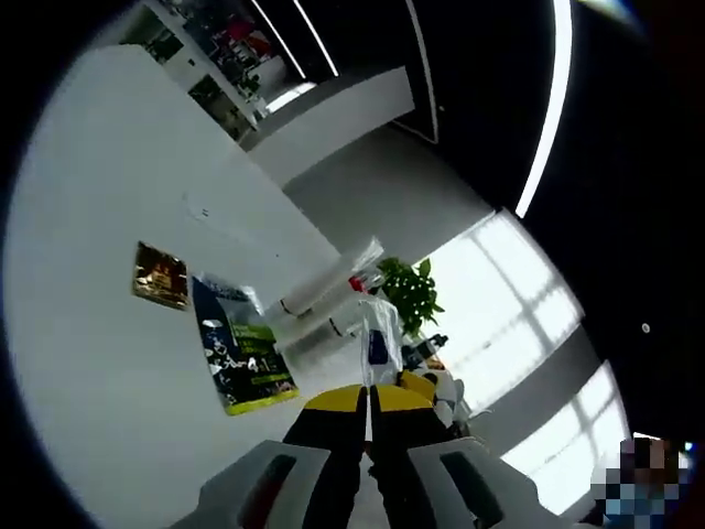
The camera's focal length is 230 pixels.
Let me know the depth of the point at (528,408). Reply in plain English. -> The point at (528,408) sits 172.0 centimeters from the camera.
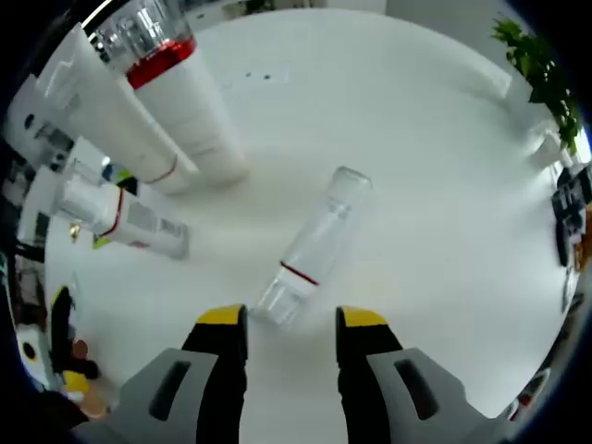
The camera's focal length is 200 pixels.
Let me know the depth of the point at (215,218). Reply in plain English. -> The point at (215,218) sits 18.3 centimeters from the camera.
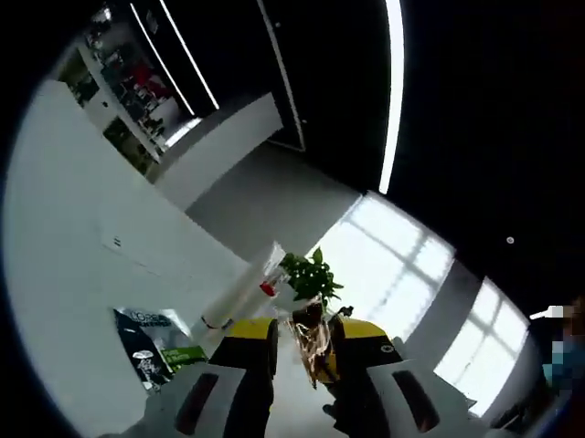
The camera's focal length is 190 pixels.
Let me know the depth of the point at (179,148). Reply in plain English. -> The point at (179,148) sits 165.3 centimeters from the camera.
